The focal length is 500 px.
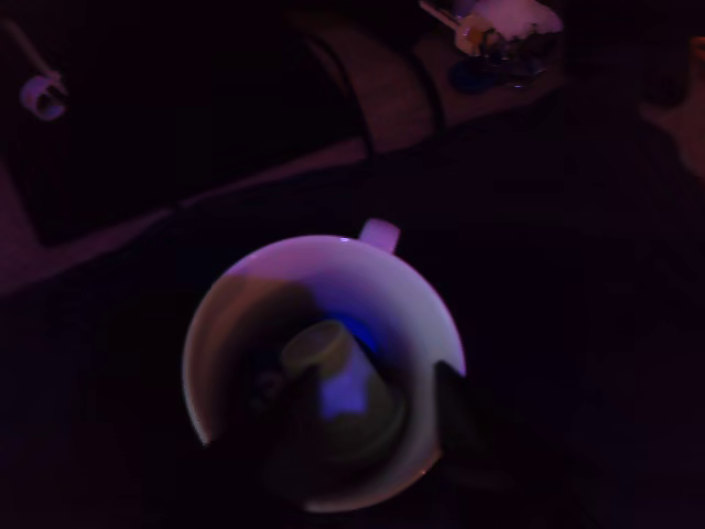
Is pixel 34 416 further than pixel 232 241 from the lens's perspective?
No

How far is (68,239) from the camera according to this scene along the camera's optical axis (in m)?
0.227

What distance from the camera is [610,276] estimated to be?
0.878 ft

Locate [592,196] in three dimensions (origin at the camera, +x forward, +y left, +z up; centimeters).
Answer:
(29.0, -13.7, 4.2)

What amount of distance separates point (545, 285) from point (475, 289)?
0.039 m

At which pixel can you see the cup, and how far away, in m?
(219,320), 0.153 m

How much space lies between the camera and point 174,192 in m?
0.248

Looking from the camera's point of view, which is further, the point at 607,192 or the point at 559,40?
the point at 559,40

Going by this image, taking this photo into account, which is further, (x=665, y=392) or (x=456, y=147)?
(x=456, y=147)

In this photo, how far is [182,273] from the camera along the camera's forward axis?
8.90 inches

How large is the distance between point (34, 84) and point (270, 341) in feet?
0.568

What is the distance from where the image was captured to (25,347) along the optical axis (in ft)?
0.648

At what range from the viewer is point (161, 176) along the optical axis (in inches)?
9.87

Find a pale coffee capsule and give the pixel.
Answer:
(332,370)

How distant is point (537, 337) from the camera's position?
0.798 ft

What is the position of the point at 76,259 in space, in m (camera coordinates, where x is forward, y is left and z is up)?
(0.224, 0.125, 0.004)

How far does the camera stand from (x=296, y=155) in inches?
10.79

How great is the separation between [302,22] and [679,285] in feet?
0.913

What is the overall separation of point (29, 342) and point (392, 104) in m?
0.230
